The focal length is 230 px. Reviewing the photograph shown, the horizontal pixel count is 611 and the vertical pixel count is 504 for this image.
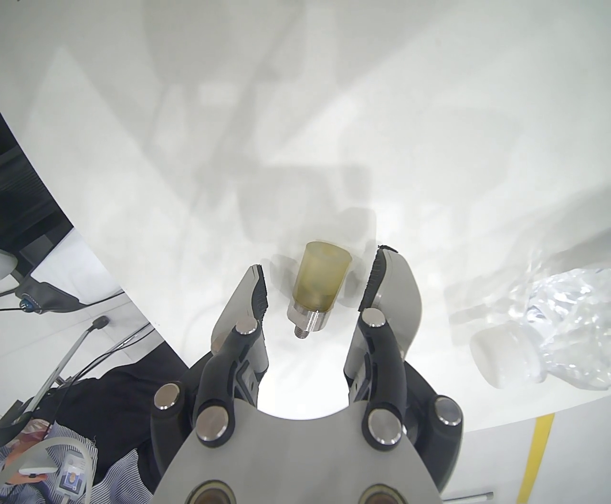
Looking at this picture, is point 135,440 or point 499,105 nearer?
point 499,105

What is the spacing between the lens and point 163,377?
1.647ft

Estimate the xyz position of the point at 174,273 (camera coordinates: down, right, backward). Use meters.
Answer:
(0.014, -0.088, -0.156)

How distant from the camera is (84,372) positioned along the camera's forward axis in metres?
0.638

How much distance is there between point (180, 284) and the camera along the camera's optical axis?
16.0 centimetres

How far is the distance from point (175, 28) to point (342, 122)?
0.289 ft

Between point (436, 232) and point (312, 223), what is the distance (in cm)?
6.8

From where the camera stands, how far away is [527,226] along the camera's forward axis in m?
0.117

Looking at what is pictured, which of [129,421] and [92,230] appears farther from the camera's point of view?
[129,421]

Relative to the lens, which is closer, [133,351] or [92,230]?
[92,230]

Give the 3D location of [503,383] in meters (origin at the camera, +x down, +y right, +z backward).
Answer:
(0.065, 0.101, -0.110)

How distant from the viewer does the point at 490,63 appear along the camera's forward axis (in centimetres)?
8.9

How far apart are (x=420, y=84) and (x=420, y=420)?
0.423 feet

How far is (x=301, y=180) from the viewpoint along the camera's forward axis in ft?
0.395

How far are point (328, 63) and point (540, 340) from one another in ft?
0.539

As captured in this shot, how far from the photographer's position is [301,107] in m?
0.105

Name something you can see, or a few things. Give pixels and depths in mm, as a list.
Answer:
- small stopper [317, 287]: 124 mm

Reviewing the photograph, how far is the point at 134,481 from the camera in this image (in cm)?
46.5
